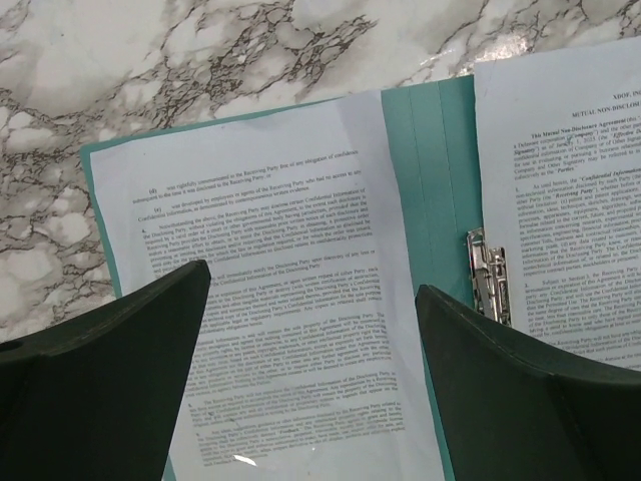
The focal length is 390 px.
Does the end effector need a leftward or rightward shift to align with the teal folder? Answer: right
how far ahead of the gripper tips is the teal folder along its axis
(Unit: mm) Number only. Answer: 154
